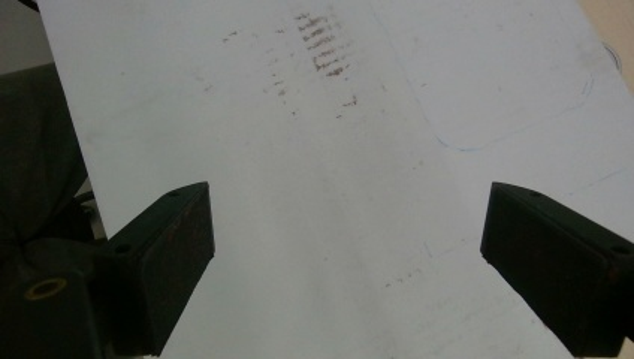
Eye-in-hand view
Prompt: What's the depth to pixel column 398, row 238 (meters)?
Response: About 0.284 m from the camera.

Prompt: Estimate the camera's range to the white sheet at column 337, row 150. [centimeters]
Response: Its depth is about 29.5 cm.

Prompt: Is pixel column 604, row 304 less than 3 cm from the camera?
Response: Nope

